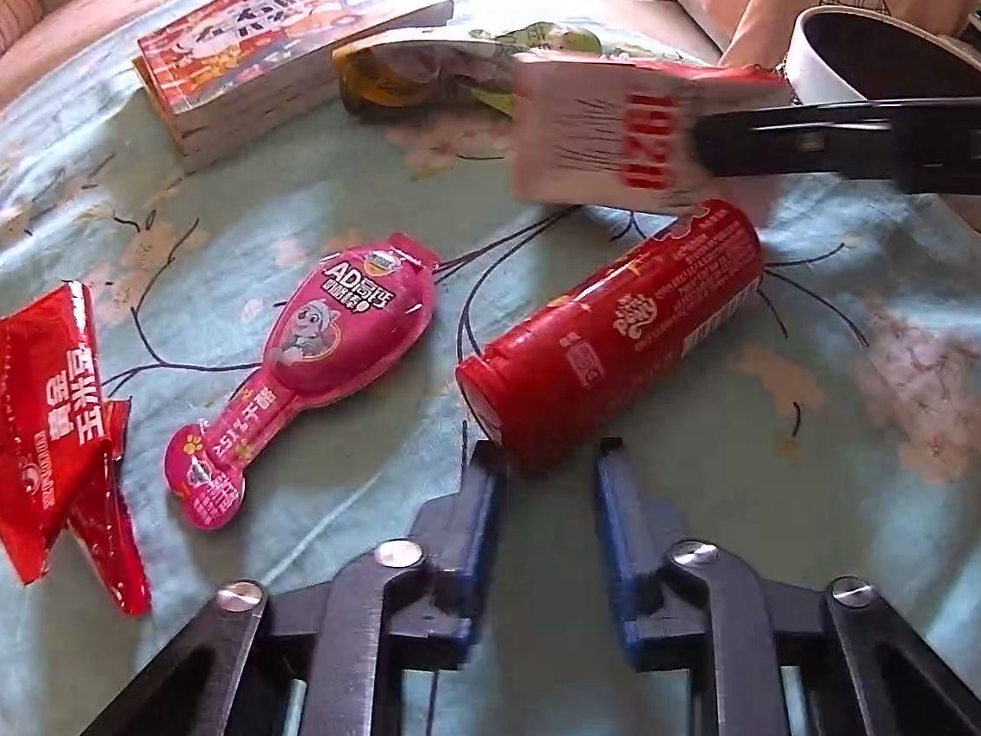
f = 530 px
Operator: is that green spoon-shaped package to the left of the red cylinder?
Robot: there's a spoon-shaped package to its left, but it's pink, not green.
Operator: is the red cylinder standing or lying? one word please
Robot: lying
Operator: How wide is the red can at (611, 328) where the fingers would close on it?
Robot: 29 millimetres
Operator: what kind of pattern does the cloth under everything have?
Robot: it has a floral pattern with thin dark branches.
